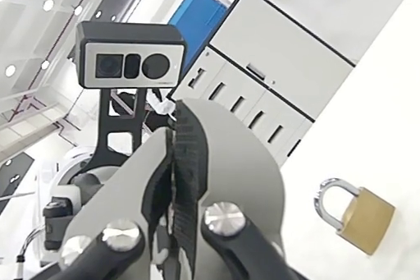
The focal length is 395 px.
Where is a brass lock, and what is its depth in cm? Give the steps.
Location: (356, 218)
Edges: (337, 233), (367, 188)
Size in the image = sqrt((367 - 337)^2 + (233 - 188)^2) = 54 px
Actual size ≈ 4.3 cm
Depth = focal length * actual size / size in the image = 395 * 4.3 / 54 = 31.5 cm
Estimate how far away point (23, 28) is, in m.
5.628
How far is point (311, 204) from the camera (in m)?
0.437
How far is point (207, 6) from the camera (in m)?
2.156
